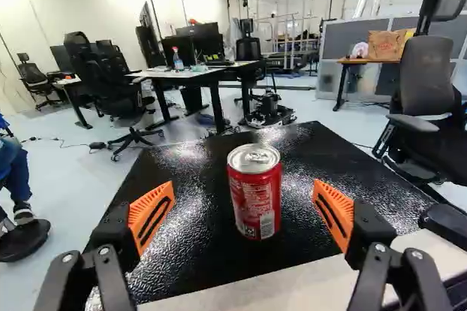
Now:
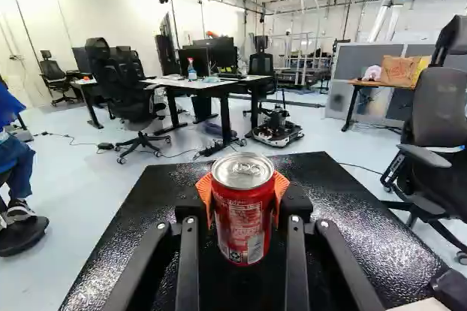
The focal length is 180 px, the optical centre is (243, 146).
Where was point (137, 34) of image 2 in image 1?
[116, 27]
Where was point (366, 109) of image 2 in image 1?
[356, 87]
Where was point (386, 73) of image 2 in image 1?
[373, 49]
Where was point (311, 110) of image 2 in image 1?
[302, 92]
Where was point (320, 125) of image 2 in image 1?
[311, 107]
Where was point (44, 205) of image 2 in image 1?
[44, 208]
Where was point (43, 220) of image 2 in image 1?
[44, 223]
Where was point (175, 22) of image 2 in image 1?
[155, 12]
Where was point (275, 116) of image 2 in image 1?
[267, 101]
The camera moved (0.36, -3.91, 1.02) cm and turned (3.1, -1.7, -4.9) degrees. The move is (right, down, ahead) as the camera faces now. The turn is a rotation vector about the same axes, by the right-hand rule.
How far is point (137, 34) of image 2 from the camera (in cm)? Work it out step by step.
Match in image 1: (116, 27)
Lens distortion: small
Without the rotation = (116, 27) rotated by (-3.1, 1.7, 4.9) degrees = (138, 33)
Disparity in x = 138 - 137 = 1 px, too small to triangulate
Depth ≈ 505.3 cm
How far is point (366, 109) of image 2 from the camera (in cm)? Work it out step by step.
Match in image 1: (356, 87)
Lens distortion: small
Without the rotation = (356, 87) rotated by (-3.1, 1.7, 4.9) degrees = (366, 107)
Disparity in y = 107 - 109 = -2 px, too small to triangulate
Depth ≈ 297.6 cm
